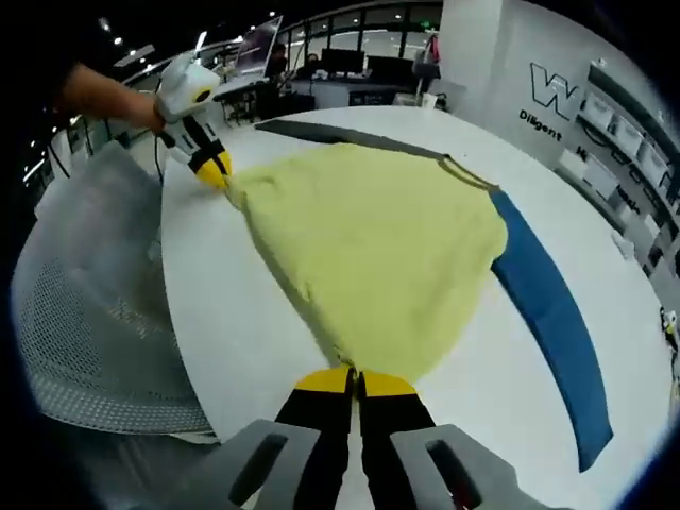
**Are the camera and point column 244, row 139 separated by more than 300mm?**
Yes.

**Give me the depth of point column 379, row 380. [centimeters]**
About 9.4cm.

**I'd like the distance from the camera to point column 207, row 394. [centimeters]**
Estimated at 12.0cm.

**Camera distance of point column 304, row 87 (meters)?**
It's 1.994m away.

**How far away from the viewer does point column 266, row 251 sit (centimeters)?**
It's roughly 20.9cm from the lens.

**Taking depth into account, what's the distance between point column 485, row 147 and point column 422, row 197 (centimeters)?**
Close to 49.7cm.

